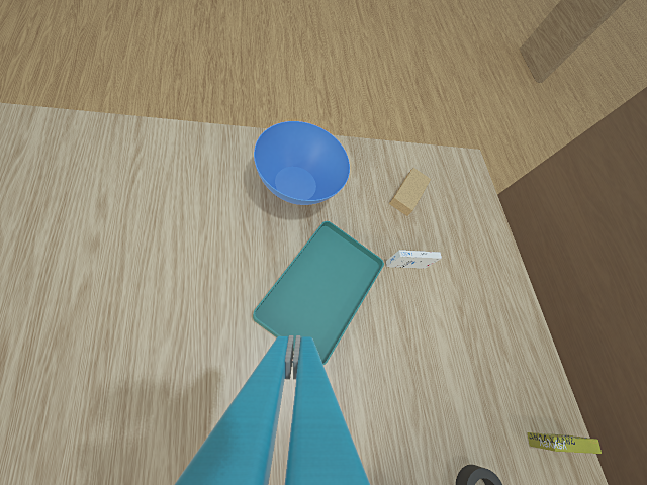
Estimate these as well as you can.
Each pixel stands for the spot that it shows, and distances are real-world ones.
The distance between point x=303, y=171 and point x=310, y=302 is 8 inches.
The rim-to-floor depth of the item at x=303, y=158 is 2 inches.
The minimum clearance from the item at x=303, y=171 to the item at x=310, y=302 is 1 inch.
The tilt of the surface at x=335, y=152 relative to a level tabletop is 69 degrees.
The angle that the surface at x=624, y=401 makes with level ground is 90 degrees.
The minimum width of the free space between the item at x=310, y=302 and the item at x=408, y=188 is 4 inches.
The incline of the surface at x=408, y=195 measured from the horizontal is 0 degrees.
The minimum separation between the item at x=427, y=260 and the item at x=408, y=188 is 3 inches.
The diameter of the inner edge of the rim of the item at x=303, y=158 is 5 inches.
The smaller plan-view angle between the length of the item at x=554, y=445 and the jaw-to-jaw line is 4 degrees.
